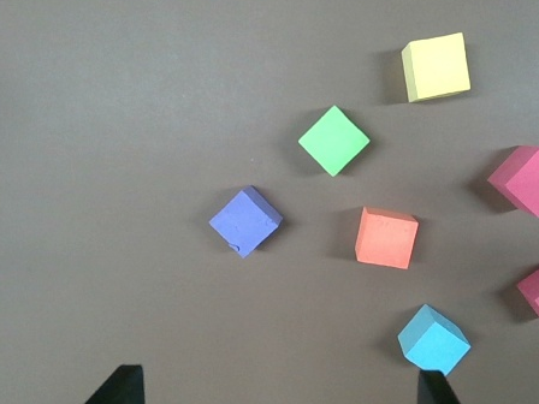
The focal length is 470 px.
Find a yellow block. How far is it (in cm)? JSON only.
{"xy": [433, 61], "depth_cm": 52.1}
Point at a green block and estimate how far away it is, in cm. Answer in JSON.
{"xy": [335, 141], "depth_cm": 54.2}
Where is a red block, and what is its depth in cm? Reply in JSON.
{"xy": [388, 231], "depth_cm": 56.1}
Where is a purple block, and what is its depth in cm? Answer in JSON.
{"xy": [249, 219], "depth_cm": 56.4}
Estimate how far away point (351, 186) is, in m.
0.612
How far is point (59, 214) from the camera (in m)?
0.629
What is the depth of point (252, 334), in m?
0.654
